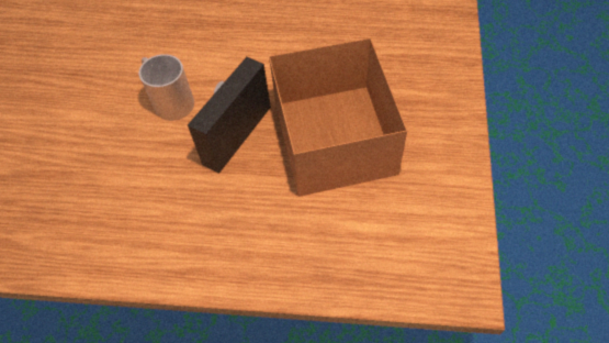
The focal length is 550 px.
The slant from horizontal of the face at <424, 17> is 0 degrees.
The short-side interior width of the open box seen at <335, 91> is 176 mm.
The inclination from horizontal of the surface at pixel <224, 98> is 0 degrees.
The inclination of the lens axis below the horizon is 58 degrees.
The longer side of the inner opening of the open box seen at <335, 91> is 203 mm.
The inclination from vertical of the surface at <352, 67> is 0 degrees.
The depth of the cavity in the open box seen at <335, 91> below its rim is 128 mm.
